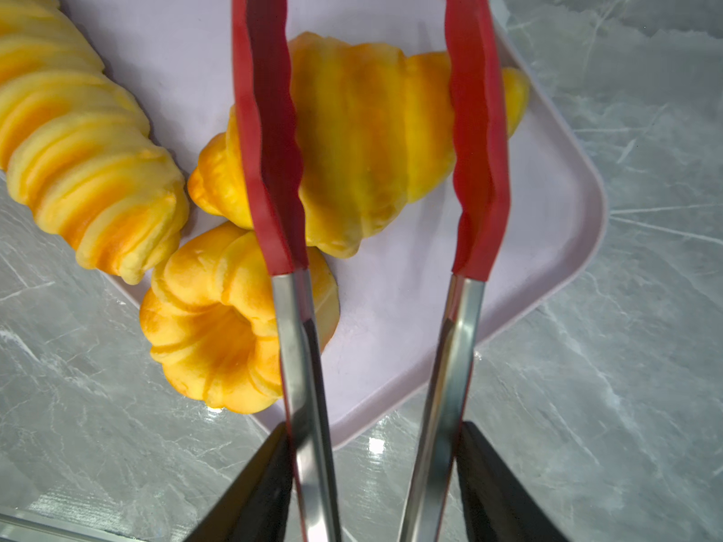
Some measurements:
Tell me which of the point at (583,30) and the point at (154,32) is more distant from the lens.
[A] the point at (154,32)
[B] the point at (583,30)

[A] the point at (154,32)

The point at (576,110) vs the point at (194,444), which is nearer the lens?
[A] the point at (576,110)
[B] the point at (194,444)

[A] the point at (576,110)

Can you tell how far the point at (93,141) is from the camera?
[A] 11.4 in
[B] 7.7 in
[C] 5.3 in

[C] 5.3 in

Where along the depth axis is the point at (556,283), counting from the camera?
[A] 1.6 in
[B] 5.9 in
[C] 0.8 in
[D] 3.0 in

[B] 5.9 in

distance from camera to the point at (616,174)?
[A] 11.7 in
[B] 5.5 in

[B] 5.5 in

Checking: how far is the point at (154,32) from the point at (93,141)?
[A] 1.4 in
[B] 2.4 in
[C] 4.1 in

[B] 2.4 in

